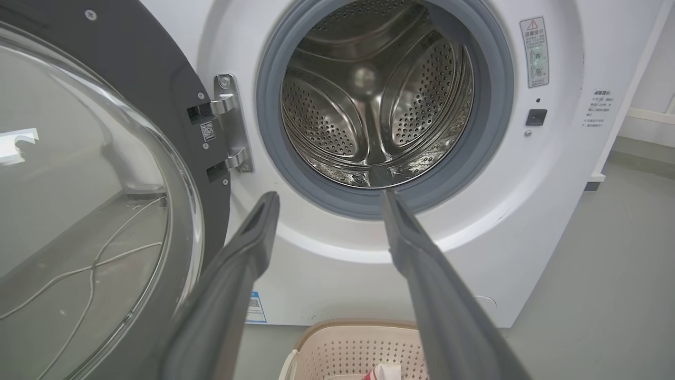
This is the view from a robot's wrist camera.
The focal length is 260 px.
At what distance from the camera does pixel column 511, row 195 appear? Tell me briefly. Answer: Maybe 0.395 metres.
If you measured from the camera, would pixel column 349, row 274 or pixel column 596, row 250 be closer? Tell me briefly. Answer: pixel column 349, row 274
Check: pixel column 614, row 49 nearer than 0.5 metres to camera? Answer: yes
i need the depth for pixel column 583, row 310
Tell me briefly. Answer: Somewhere near 0.591 metres.
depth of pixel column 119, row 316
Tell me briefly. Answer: 0.263 metres from the camera.
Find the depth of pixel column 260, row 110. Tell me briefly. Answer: It's roughly 0.358 metres from the lens.
